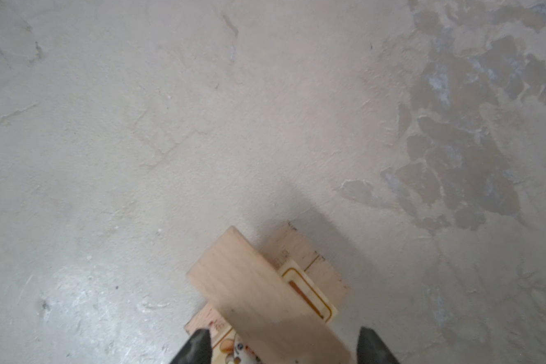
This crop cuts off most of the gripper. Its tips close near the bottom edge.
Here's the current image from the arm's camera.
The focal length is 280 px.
Along the approach vector, what's the offset from the TCP to the top bar located at [265, 321]?
Answer: 1.0 centimeters
Which way is the top bar located at [265, 321] from the fingertips, left or right, and how far?
Answer: 0.6 centimeters to the left
